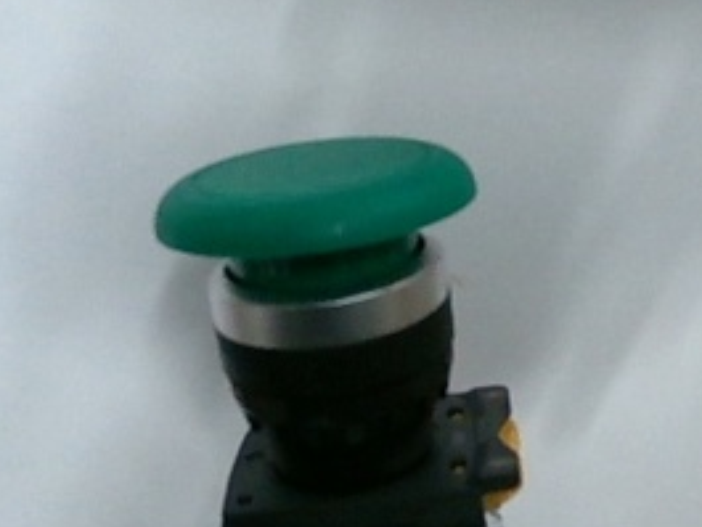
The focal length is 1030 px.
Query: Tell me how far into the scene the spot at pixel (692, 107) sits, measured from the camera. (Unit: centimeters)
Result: 18.5 cm
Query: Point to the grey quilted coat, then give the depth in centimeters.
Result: not found
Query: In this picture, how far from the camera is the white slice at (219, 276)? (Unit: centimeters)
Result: no white slice in this image
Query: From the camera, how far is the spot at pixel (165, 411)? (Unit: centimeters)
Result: 19.0 cm
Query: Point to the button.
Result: (313, 207)
